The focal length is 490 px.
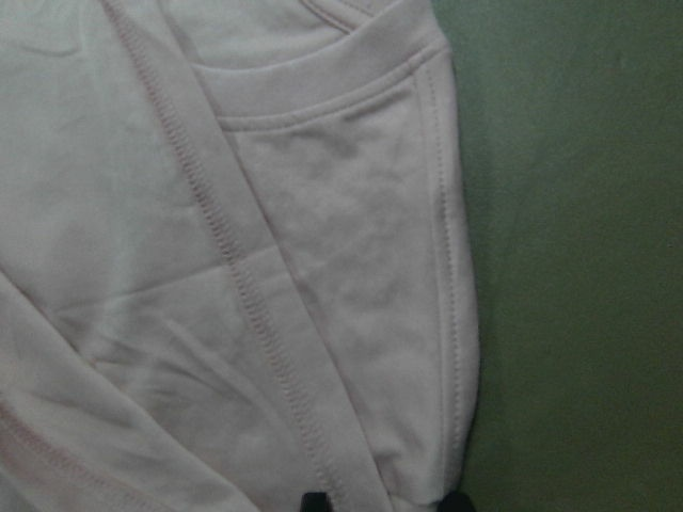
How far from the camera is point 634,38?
5.49 inches

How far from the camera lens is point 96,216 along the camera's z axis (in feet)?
0.57

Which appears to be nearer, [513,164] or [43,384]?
[513,164]

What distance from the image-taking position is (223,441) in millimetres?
160

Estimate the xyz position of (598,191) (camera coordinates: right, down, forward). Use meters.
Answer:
(0.072, -0.018, 0.140)

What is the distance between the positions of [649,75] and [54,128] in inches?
7.69

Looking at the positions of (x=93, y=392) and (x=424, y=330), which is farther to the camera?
(x=93, y=392)

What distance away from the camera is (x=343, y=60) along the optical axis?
0.16 meters

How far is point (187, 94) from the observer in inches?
6.62

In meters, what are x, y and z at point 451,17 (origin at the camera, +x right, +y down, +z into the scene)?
(0.033, -0.073, 0.151)

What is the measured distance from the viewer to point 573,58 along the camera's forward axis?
14.3cm

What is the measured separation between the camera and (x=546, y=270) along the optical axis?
142 mm

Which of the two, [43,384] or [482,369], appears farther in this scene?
[43,384]

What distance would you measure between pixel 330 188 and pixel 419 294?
44mm

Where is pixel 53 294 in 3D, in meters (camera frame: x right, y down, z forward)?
(-0.103, 0.015, 0.176)

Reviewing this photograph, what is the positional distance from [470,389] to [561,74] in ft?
0.32

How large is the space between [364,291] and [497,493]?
0.07 metres

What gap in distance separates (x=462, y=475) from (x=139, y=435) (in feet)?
0.35

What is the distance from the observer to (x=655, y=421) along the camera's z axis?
0.13 m

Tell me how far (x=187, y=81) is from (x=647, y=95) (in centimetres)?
14.3

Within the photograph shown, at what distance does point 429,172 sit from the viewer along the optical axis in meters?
0.15
